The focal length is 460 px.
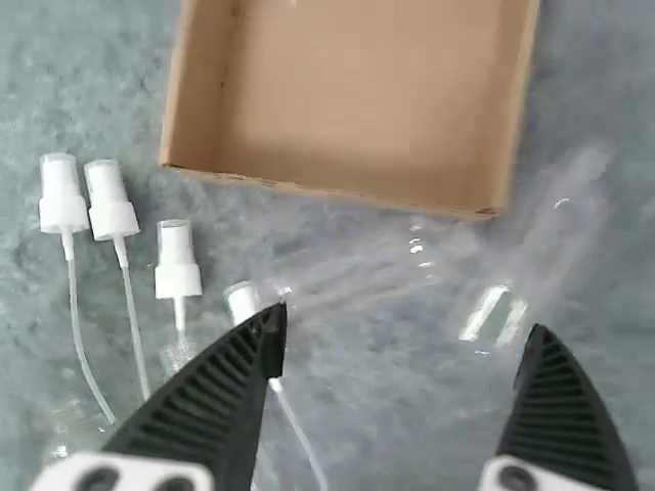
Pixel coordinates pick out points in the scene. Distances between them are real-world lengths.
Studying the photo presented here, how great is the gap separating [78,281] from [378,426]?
19.5cm

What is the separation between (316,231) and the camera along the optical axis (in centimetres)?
26.7

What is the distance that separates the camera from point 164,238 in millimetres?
267

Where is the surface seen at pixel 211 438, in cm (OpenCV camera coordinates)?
(-2.4, 3.6, 8.7)

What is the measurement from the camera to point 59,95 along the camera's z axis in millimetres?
281

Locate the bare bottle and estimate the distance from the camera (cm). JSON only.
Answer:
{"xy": [358, 270], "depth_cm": 26.3}

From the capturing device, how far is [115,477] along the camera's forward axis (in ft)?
0.241

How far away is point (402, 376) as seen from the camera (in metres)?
0.257

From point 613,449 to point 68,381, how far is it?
288 millimetres

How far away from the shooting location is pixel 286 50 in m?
0.289

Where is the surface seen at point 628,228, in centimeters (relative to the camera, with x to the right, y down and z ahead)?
(15.6, -0.9, 24.6)

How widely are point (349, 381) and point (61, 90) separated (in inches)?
9.66

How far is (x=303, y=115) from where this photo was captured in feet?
0.939

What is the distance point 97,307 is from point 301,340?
123 millimetres

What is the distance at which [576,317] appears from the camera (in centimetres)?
24.8

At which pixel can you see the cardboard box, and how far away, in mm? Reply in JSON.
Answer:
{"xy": [328, 186], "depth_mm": 280}
